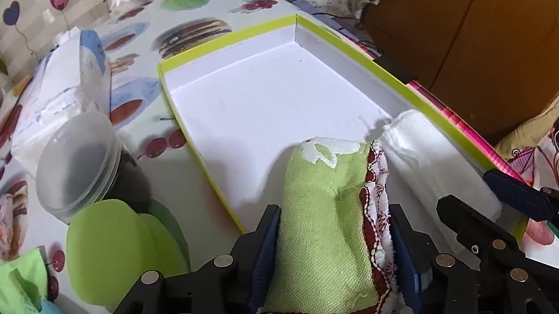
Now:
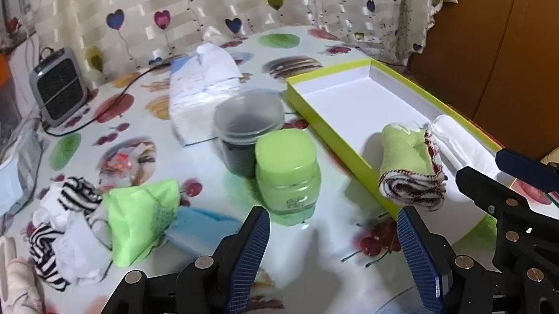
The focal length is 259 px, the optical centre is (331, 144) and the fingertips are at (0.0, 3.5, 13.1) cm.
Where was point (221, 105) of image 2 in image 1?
[47, 146]
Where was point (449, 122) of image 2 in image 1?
[420, 124]
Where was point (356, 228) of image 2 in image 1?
out of view
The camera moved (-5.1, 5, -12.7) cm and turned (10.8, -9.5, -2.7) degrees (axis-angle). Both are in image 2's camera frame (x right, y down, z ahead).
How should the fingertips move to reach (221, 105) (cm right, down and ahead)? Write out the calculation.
Match in image 1: (47, 146)
Lens distortion: too large to triangulate
Depth ≈ 23.8 cm
Right of the camera ≈ -10.9 cm
Down from the camera ≈ -3.9 cm
Offset = (right, down, depth) − fingertips = (-10.9, -3.9, 23.8) − (0.0, 3.5, 13.1) = (-10.9, -7.4, 10.7) cm
Would closing now pinch that exact spot? no
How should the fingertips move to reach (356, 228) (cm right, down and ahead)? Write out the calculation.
Match in image 1: out of view, so can't triangulate
Depth ≈ 21.8 cm
Right of the camera ≈ 2.2 cm
Down from the camera ≈ 7.4 cm
Offset = (right, down, depth) − fingertips = (2.2, 7.4, 21.8) − (0.0, 3.5, 13.1) = (2.2, 3.9, 8.7) cm
Would closing now pinch that exact spot? no
